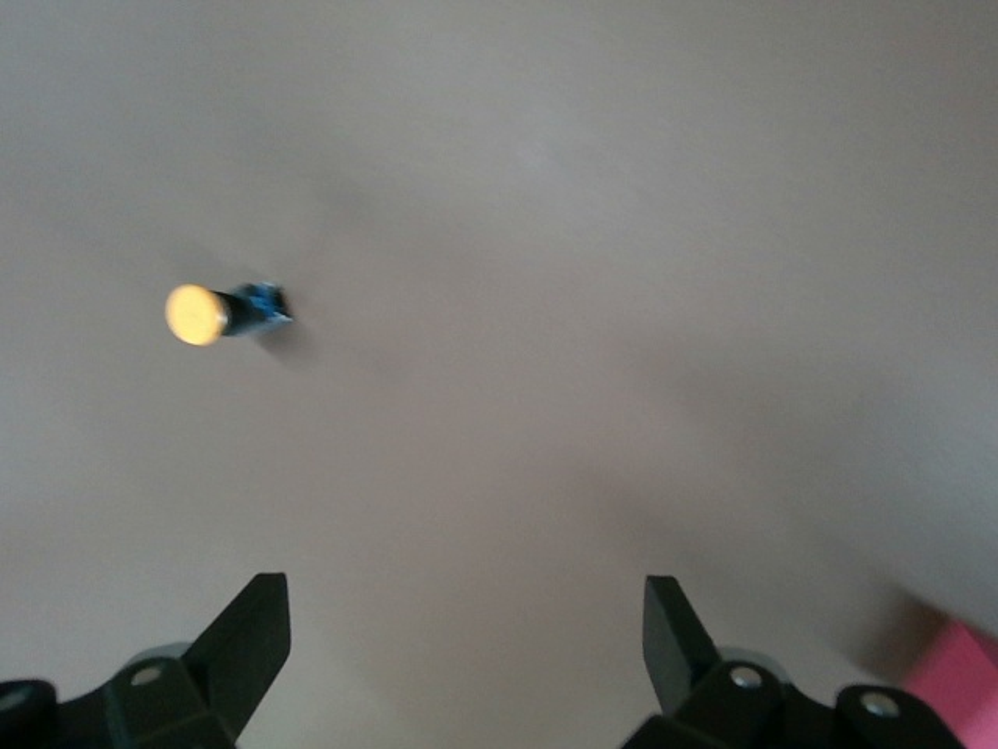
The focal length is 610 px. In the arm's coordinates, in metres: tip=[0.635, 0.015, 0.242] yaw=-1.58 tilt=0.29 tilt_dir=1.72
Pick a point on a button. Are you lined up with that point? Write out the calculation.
Button: pixel (211, 312)
Going straight down, the gripper lands at: (594, 425)
Offset right in the picture ≈ -0.232 m
Offset up in the picture ≈ 0.079 m
Picture right, in the arm's axes = (cos(yaw), sin(yaw)) = (cos(-1.58), sin(-1.58)) = (-0.009, -1.000)
Picture up, in the arm's axes = (-sin(yaw), cos(yaw)) = (1.000, -0.009)
Move = offset right · picture right + offset up · picture up = -0.232 · (-0.009, -1.000) + 0.079 · (1.000, -0.009) = (0.081, 0.231) m
Goal = tip + move = (0.635, 0.015) + (0.081, 0.231) = (0.716, 0.246) m
Length of the move = √(0.081² + 0.231²) = 0.245 m
Lined up (within 0.02 m)? 0.245 ≥ 0.02, so no
